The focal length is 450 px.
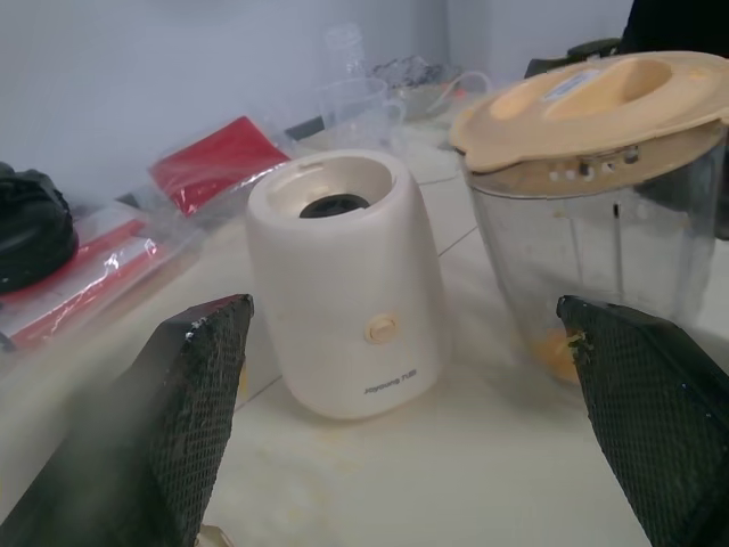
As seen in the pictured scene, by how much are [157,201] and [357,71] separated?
31.6 cm

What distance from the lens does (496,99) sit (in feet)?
0.76

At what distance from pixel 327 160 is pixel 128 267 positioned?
0.27 meters

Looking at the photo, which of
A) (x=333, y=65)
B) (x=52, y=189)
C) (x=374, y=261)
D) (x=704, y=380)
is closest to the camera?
(x=704, y=380)

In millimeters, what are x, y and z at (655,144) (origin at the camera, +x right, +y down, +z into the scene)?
(105, -48, 157)

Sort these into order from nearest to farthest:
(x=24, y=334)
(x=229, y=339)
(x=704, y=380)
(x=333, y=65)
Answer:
(x=704, y=380) → (x=229, y=339) → (x=24, y=334) → (x=333, y=65)

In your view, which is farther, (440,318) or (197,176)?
(197,176)

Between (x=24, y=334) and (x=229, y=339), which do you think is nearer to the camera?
(x=229, y=339)

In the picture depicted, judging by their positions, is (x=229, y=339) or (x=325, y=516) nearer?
(x=229, y=339)

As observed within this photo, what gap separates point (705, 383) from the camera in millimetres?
60

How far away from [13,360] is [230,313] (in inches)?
17.12

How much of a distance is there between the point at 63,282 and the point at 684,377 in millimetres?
495

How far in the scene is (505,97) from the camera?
22.8 cm

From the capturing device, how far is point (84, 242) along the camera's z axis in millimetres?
462

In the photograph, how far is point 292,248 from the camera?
241mm

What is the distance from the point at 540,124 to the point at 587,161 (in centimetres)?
3.6

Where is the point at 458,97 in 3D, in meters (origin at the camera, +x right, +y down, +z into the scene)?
(0.147, -0.278, 0.681)

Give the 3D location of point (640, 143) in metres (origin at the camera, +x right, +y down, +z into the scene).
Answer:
(0.099, -0.048, 0.156)

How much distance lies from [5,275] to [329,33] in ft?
1.56

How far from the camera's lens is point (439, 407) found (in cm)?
30.9

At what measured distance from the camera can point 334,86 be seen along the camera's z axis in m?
0.60

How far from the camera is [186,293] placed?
455mm

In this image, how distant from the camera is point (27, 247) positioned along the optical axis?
0.39 meters
